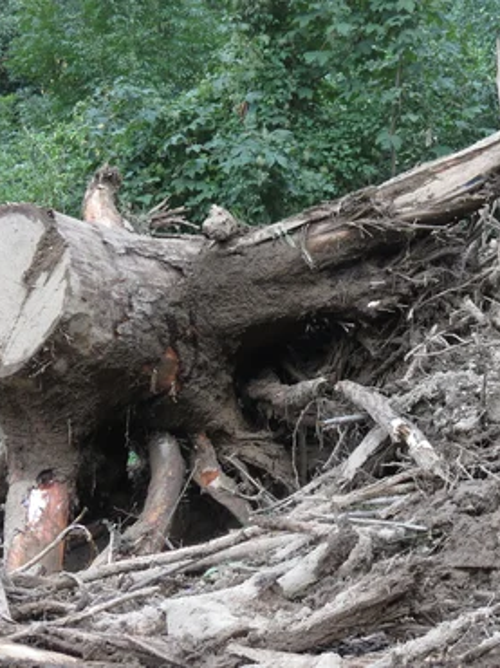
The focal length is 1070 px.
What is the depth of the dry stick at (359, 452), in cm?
405.1
